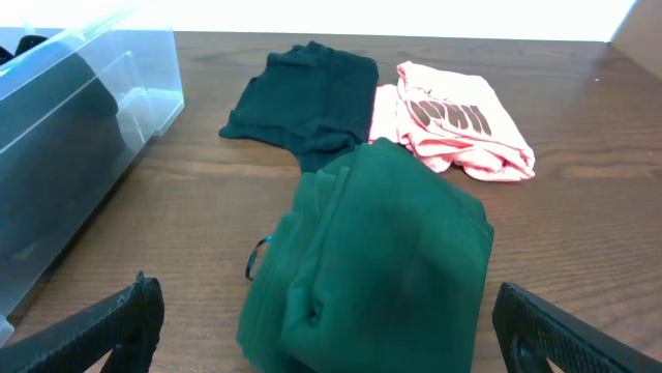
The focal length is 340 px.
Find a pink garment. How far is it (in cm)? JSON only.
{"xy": [440, 114], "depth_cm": 32.3}
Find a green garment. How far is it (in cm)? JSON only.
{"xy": [362, 305], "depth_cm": 17.0}
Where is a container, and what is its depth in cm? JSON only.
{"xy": [93, 96], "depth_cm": 24.7}
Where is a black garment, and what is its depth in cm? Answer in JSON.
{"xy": [302, 112], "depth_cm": 36.3}
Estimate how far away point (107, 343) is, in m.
0.074
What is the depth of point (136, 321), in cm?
8.3
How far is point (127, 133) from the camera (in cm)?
30.0
